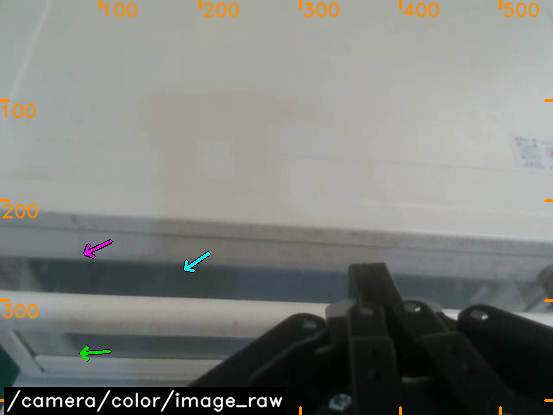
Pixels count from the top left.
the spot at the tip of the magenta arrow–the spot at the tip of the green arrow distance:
18.9 cm
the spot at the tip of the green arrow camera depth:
46.6 cm
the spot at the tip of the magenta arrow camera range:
31.7 cm
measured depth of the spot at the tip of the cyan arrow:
33.7 cm
